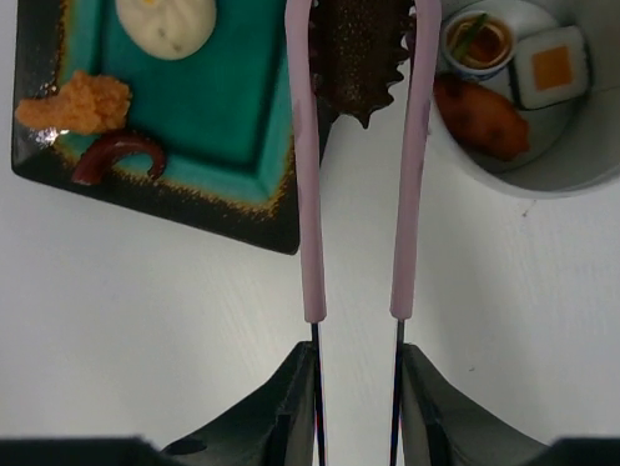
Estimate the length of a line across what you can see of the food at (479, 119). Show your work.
Actual size ≈ 3.4 cm
Endpoints: (469, 146), (490, 91)
Apparent size = √((490 - 469)² + (146 - 91)²) = 59 px
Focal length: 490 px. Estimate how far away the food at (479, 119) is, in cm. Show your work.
Distance = focal length · actual size / apparent size = 490 · 3.4 / 59 = 28.2 cm
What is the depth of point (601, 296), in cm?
35.0
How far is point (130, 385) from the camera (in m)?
0.40
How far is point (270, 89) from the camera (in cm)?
31.6
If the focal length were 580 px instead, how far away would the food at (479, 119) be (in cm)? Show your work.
Distance = focal length · actual size / apparent size = 580 · 3.4 / 59 = 33.4 cm
